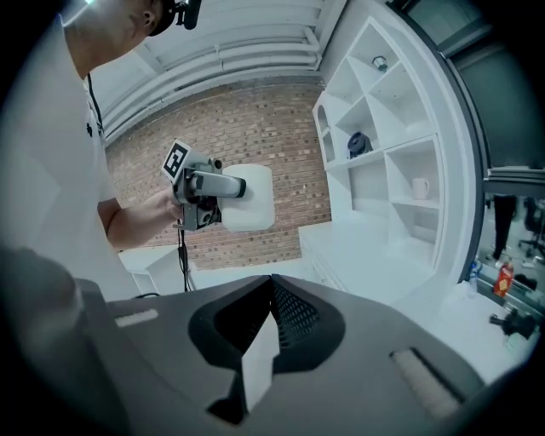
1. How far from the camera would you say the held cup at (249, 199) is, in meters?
Approx. 0.170 metres
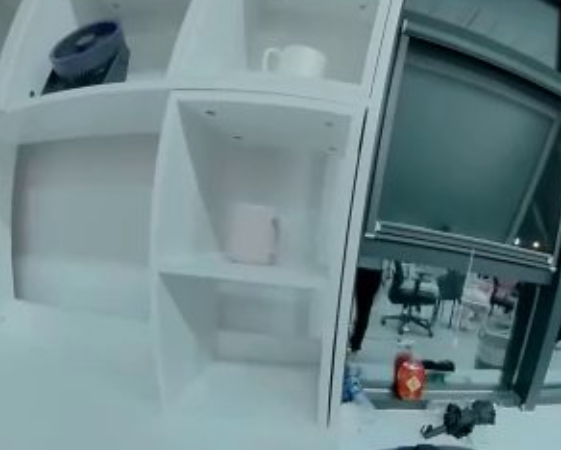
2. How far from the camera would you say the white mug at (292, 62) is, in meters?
Approx. 0.503 metres
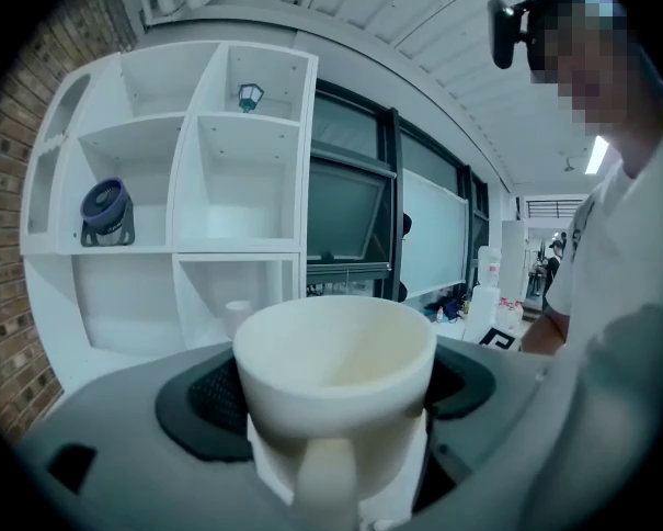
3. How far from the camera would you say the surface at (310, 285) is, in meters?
Approx. 1.157 metres
